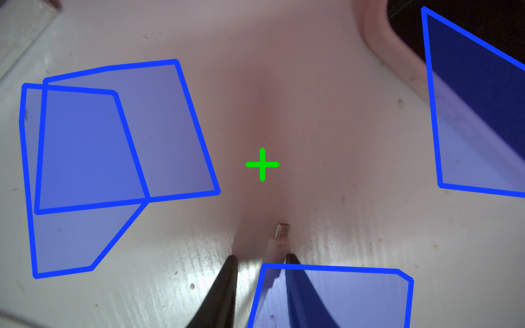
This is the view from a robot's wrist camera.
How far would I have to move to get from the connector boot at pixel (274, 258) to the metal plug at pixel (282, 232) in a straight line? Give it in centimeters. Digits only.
1.4

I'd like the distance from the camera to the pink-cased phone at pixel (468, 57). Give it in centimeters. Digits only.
7.6

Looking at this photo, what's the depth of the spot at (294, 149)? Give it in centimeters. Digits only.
9.1

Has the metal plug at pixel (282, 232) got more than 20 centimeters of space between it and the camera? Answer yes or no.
no

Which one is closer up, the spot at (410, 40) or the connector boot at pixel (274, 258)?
spot at (410, 40)

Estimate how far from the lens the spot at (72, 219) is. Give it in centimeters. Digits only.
9.3

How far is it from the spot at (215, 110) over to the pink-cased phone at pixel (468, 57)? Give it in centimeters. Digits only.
11.0

